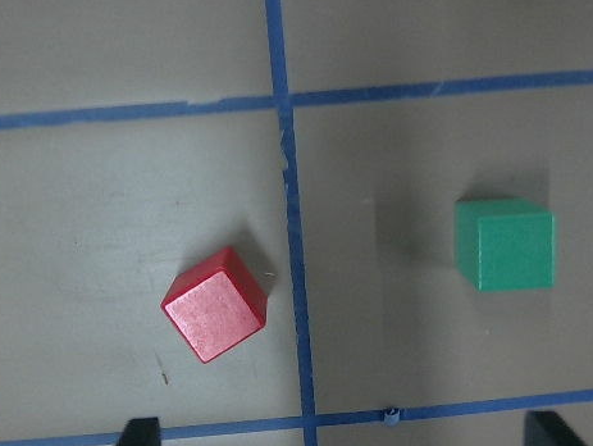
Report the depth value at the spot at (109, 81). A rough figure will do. Close to 385 mm.
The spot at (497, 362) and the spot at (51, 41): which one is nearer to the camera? It's the spot at (51, 41).
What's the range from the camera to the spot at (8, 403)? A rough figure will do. It's roughly 438 mm from the lens.
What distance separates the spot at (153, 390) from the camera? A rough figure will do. The depth is 440 mm.
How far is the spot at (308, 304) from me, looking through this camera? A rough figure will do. Close to 428 mm.
